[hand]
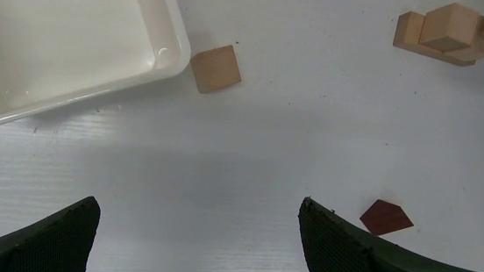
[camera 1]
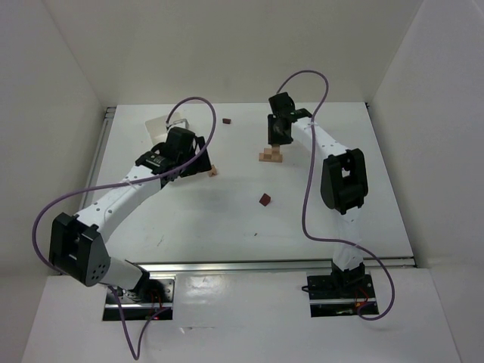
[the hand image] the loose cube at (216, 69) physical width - 4 cm
